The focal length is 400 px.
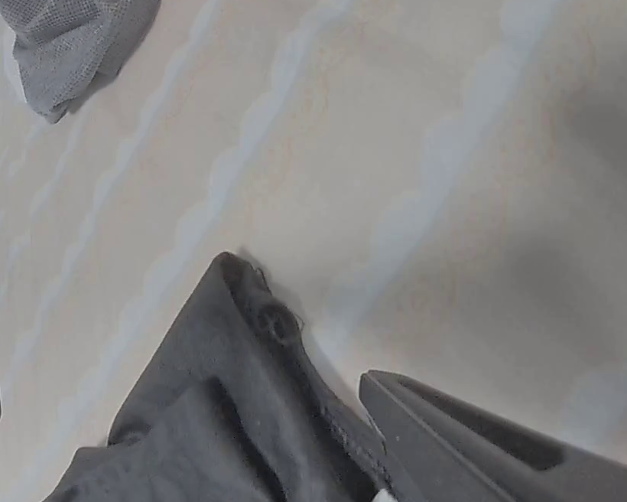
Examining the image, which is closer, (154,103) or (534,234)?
(534,234)

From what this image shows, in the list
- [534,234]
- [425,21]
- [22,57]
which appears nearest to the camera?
[534,234]

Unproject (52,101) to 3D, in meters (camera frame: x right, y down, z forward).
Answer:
(-0.179, -0.104, 0.223)

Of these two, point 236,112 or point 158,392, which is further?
point 236,112

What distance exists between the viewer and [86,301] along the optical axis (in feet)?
0.670

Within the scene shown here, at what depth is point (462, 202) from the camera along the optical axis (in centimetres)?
12.4

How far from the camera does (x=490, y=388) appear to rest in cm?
11.4

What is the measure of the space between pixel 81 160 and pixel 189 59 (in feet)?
0.357

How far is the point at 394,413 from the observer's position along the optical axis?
93 mm

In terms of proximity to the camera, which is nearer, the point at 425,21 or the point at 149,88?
the point at 425,21

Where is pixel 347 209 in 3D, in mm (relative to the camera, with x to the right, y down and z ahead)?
(12, -14, 141)

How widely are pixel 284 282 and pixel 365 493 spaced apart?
0.247ft

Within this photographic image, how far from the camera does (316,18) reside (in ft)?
0.511

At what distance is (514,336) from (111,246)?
0.621ft

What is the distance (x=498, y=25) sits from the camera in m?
0.122

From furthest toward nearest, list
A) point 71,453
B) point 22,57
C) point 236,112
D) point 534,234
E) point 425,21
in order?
1. point 22,57
2. point 71,453
3. point 236,112
4. point 425,21
5. point 534,234

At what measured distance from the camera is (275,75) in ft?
0.534

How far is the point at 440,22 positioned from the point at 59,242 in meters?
0.250

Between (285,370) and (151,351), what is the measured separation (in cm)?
7.7

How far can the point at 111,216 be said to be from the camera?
8.04 inches

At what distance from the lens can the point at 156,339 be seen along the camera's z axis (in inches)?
6.82

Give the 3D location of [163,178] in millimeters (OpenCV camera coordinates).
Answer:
(-74, -36, 188)

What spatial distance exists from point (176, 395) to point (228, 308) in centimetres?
4.3
